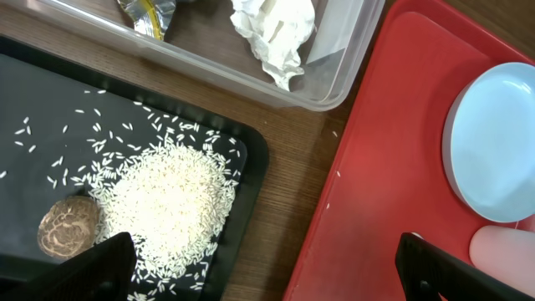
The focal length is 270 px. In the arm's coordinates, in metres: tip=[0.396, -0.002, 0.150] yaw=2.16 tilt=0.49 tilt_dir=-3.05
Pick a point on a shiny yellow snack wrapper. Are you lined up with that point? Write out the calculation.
Shiny yellow snack wrapper: pixel (149, 12)
Where the gripper would land: (224, 183)
Gap right in the image ~ -0.061 m
Gap up in the image ~ 0.137 m
Image right, in the arm's axes = (cos(yaw), sin(yaw)) = (cos(2.16), sin(2.16)) = (-0.556, 0.831)
Image up, in the arm's axes = (-sin(yaw), cos(yaw)) = (-0.831, -0.556)
Move = gap right * image right + gap up * image up = -0.061 * (-0.556, 0.831) + 0.137 * (-0.831, -0.556) = (-0.080, -0.127) m
Goal = tip + move = (0.396, -0.002) + (-0.080, -0.127) = (0.316, -0.129) m
Distance to move = sqrt((-0.080)**2 + (-0.127)**2) = 0.150 m
Lined up (within 0.02 m)? 0.150 >= 0.02, so no
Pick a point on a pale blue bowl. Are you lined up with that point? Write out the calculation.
Pale blue bowl: pixel (489, 129)
Where the gripper would land: (224, 183)
Gap right in the image ~ 0.316 m
Gap up in the image ~ 0.057 m
Image right, in the arm's axes = (cos(yaw), sin(yaw)) = (cos(2.16), sin(2.16)) = (-0.556, 0.831)
Image up, in the arm's axes = (-sin(yaw), cos(yaw)) = (-0.831, -0.556)
Move = gap right * image right + gap up * image up = 0.316 * (-0.556, 0.831) + 0.057 * (-0.831, -0.556) = (-0.223, 0.231) m
Goal = tip + move = (0.396, -0.002) + (-0.223, 0.231) = (0.173, 0.229) m
Distance to move = sqrt((-0.223)**2 + 0.231**2) = 0.321 m
Lined up (within 0.02 m)? 0.321 >= 0.02, so no
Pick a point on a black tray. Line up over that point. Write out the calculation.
Black tray: pixel (51, 112)
Where the gripper would land: (224, 183)
Gap right in the image ~ -0.136 m
Gap up in the image ~ 0.060 m
Image right, in the arm's axes = (cos(yaw), sin(yaw)) = (cos(2.16), sin(2.16)) = (-0.556, 0.831)
Image up, in the arm's axes = (-sin(yaw), cos(yaw)) = (-0.831, -0.556)
Move = gap right * image right + gap up * image up = -0.136 * (-0.556, 0.831) + 0.060 * (-0.831, -0.556) = (0.026, -0.146) m
Goal = tip + move = (0.396, -0.002) + (0.026, -0.146) = (0.422, -0.148) m
Distance to move = sqrt(0.026**2 + (-0.146)**2) = 0.148 m
Lined up before moving (within 0.02 m)? 0.148 >= 0.02, so no
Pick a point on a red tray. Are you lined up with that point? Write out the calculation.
Red tray: pixel (389, 196)
Where the gripper would land: (224, 183)
Gap right in the image ~ 0.179 m
Gap up in the image ~ -0.021 m
Image right, in the arm's axes = (cos(yaw), sin(yaw)) = (cos(2.16), sin(2.16)) = (-0.556, 0.831)
Image up, in the arm's axes = (-sin(yaw), cos(yaw)) = (-0.831, -0.556)
Move = gap right * image right + gap up * image up = 0.179 * (-0.556, 0.831) + (-0.021) * (-0.831, -0.556) = (-0.082, 0.160) m
Goal = tip + move = (0.396, -0.002) + (-0.082, 0.160) = (0.314, 0.158) m
Distance to move = sqrt((-0.082)**2 + 0.160**2) = 0.180 m
Lined up (within 0.02 m)? 0.180 >= 0.02, so no
